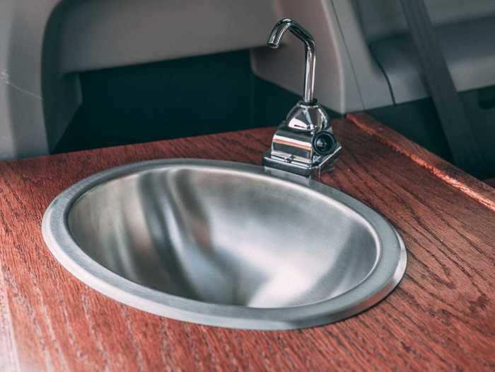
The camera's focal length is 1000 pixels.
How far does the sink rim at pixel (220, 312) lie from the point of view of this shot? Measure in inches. about 31.0 inches
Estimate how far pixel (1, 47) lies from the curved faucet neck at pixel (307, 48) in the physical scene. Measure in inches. about 12.1 inches
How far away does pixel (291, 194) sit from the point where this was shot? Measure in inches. about 39.1 inches
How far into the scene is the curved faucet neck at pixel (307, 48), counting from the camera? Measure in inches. about 39.1 inches
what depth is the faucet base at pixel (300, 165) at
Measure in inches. about 40.0 inches
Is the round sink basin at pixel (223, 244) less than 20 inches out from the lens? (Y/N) N
